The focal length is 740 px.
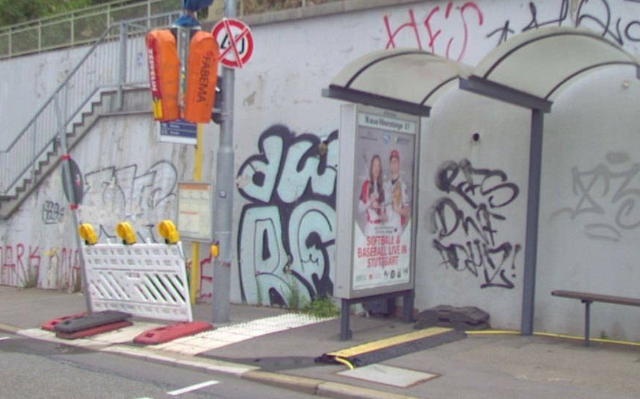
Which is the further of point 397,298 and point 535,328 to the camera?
point 397,298

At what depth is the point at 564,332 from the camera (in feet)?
25.7

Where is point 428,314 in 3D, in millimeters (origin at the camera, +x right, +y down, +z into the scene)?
(1249, 1289, 8429)

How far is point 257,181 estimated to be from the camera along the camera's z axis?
10719mm

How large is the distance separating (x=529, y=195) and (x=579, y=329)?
1517 mm

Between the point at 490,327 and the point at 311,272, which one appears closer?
the point at 490,327

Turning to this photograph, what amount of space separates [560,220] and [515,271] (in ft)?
2.45

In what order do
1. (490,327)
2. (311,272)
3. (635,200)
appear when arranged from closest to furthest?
(635,200)
(490,327)
(311,272)

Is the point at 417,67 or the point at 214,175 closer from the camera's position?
the point at 417,67

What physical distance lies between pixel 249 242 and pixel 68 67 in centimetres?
871

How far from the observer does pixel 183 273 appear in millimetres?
8755

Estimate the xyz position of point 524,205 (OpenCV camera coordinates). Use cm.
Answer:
(230, 6, 825)

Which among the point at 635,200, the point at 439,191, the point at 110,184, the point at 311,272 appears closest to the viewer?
the point at 635,200

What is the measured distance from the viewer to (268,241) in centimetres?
1049

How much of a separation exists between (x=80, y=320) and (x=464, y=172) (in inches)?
201

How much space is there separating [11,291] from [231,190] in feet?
21.3

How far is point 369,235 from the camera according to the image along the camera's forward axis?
793 cm

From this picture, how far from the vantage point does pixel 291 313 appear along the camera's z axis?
10.1m

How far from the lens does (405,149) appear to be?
28.1 ft

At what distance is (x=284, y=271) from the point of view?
10.3 metres

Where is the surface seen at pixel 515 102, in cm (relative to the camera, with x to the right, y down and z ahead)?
(224, -108, 843)

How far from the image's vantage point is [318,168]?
10.0 metres

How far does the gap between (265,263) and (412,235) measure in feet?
8.81
